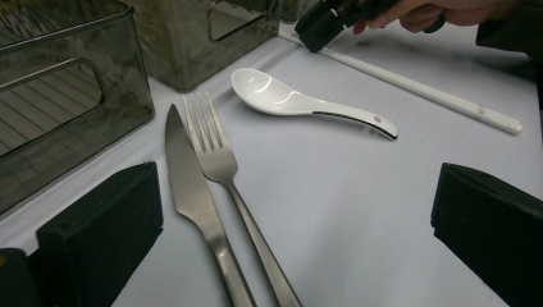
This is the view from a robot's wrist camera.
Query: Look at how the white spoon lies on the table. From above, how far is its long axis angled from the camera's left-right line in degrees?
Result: 9
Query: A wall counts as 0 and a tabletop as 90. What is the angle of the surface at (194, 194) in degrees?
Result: 84
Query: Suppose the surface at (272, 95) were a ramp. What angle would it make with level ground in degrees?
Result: 29
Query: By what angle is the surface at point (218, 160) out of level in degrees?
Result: 2
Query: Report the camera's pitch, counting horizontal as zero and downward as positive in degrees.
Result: 48
